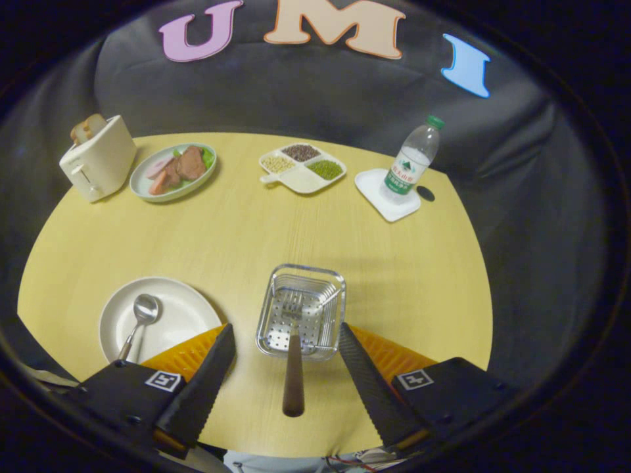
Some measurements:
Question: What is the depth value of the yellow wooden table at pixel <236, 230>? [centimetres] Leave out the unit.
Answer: 33.4

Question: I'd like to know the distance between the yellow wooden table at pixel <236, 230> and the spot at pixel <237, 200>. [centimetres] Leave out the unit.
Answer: 7.5

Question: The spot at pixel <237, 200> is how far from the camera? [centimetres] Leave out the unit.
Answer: 36.9

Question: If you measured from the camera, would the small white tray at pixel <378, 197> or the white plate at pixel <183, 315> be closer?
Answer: white plate

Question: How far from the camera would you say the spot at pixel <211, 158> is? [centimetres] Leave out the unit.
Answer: 39.9

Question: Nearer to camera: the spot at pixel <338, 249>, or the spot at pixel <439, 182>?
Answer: spot at pixel <338, 249>

